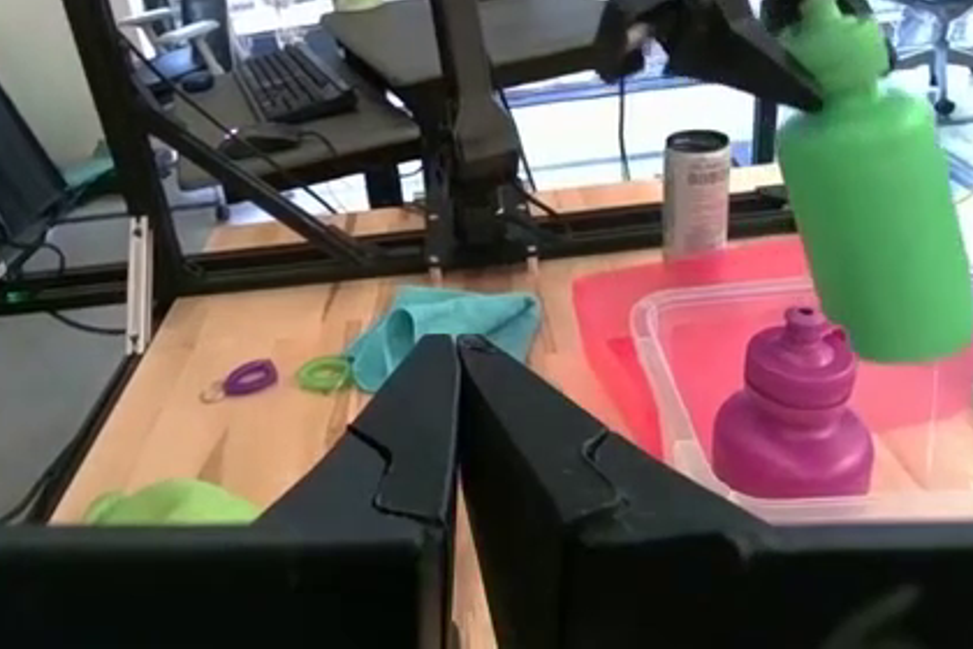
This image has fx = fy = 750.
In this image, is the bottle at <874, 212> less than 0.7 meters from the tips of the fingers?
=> yep
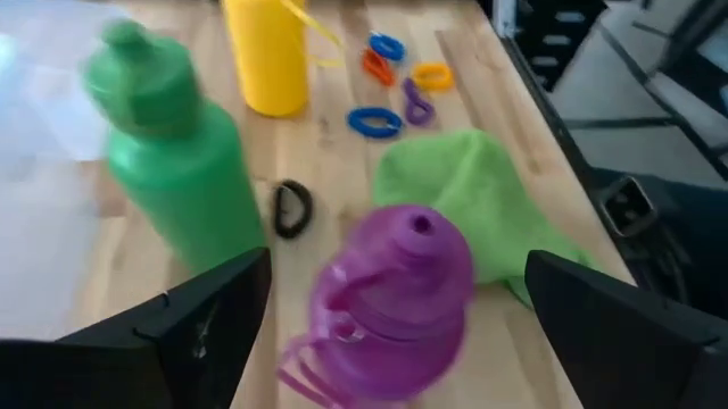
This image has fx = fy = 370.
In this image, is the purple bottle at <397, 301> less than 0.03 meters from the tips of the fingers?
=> yep
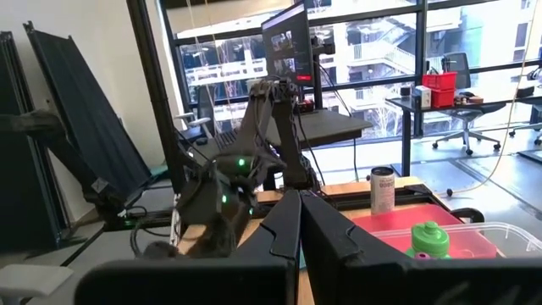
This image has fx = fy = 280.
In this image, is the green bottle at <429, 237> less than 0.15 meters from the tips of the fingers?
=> nope
